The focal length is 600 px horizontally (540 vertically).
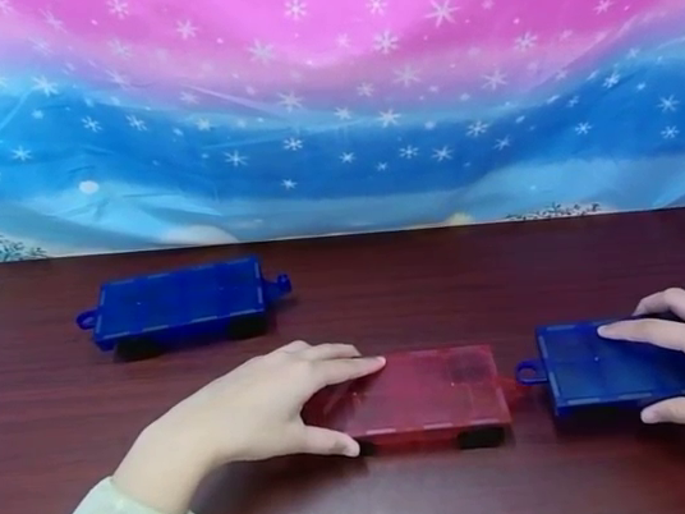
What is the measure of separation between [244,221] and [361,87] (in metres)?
0.216

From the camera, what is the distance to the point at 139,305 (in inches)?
21.55

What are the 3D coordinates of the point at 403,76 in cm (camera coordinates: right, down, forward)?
(4.4, -14.3, 42.6)

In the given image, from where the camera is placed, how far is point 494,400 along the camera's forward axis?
17.75 inches

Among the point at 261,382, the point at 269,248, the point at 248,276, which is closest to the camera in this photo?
the point at 261,382

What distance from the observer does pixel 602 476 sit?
1.465ft

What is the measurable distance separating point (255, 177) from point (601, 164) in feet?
1.109

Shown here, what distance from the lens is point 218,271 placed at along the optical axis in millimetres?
569

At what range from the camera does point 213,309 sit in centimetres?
53.3

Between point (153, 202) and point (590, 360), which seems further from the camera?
point (153, 202)

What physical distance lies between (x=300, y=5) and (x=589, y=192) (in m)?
0.377

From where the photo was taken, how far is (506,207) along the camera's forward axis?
0.622 meters

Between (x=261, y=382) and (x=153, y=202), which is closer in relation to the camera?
(x=261, y=382)

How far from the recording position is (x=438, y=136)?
0.488 m

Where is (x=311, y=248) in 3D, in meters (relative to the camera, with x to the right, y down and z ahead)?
(-0.034, -0.011, 0.666)

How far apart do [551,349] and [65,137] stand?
17.78 inches

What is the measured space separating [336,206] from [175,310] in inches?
7.12

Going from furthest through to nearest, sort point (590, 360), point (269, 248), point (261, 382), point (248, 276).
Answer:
point (269, 248) > point (248, 276) > point (590, 360) > point (261, 382)

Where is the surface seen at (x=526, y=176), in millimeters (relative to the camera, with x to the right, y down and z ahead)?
(181, -88, 586)

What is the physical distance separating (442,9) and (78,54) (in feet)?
0.882

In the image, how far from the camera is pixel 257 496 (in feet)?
1.503

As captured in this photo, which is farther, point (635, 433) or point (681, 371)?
point (635, 433)

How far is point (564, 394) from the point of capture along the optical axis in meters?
0.423
